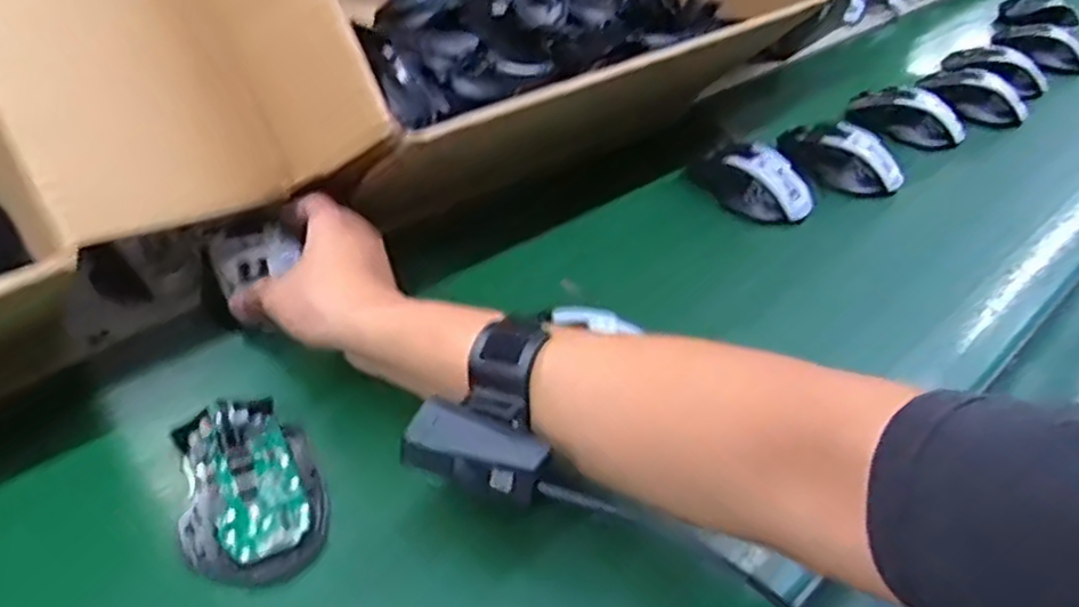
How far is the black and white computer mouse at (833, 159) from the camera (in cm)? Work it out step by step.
Edge pixels: (778, 137), (904, 183)
Actual size ≈ 12.6 cm
Size in pixels = √((904 − 778)² + (183 − 137)²) = 134 px
Focal length ≈ 780 px
Depth = focal length × actual size / size in pixels = 780 × 12.6 / 134 = 73.3 cm
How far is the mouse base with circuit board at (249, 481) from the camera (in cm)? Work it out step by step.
Edge pixels: (249, 400), (249, 588)
Actual size ≈ 10.0 cm
Size in pixels = 588 − 400 = 188 px
Depth = focal length × actual size / size in pixels = 780 × 10.0 / 188 = 41.5 cm
